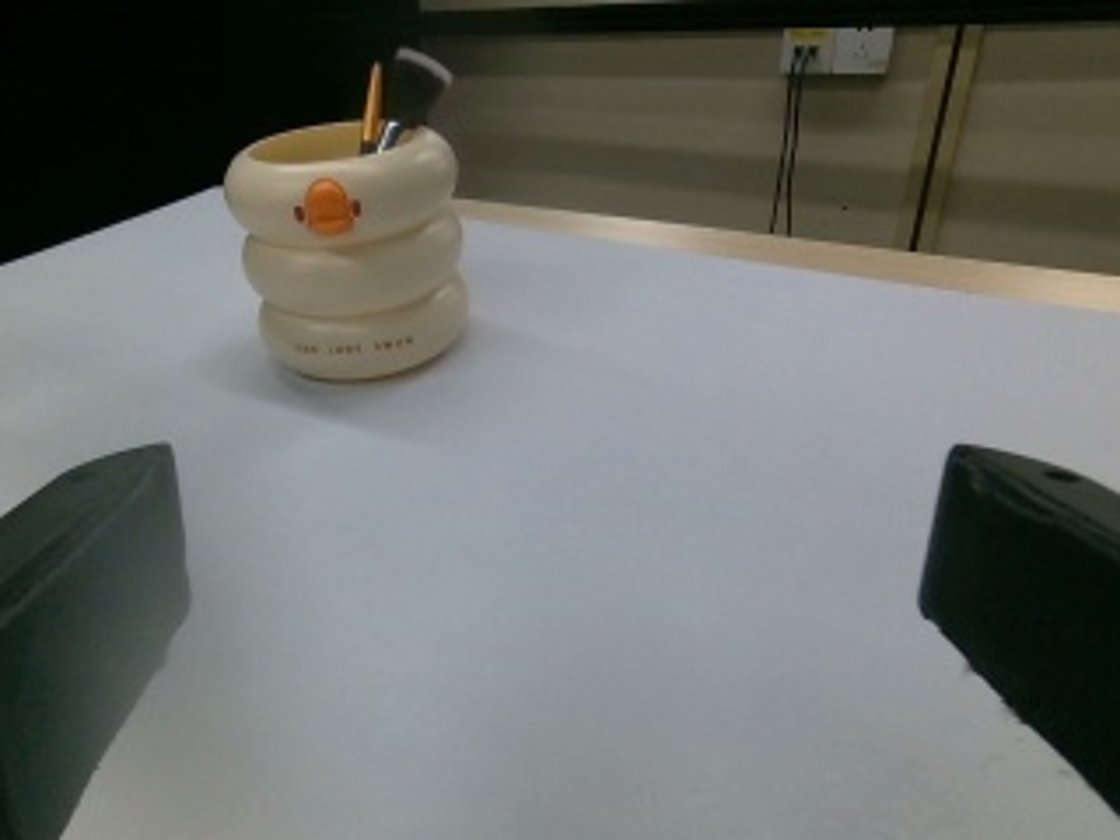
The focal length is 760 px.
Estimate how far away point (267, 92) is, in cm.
119.5
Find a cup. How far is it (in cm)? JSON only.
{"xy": [351, 250], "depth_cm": 31.1}
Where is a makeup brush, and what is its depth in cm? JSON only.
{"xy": [418, 78], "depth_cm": 33.7}
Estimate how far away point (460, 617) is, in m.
0.22
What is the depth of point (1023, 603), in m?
0.08
